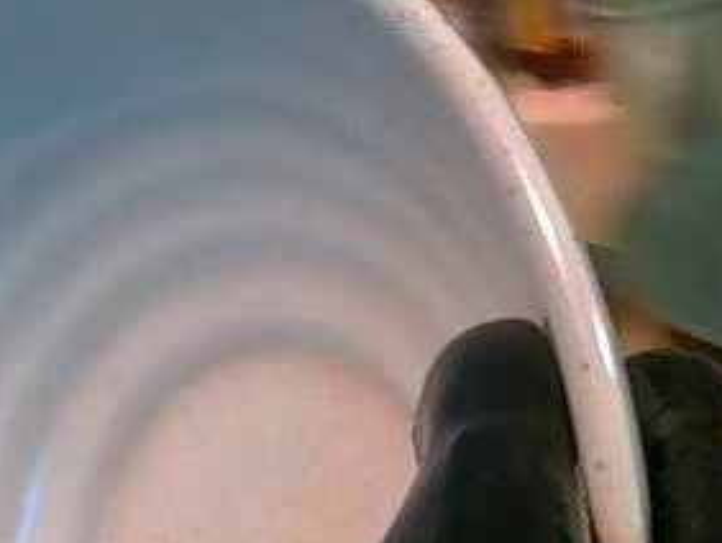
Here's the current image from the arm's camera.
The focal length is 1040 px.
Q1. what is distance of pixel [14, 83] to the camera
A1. I'd say 14.8 centimetres.

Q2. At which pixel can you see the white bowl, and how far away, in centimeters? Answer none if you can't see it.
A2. [70, 452], 16.3 centimetres

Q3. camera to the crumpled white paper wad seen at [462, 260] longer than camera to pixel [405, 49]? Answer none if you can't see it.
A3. none

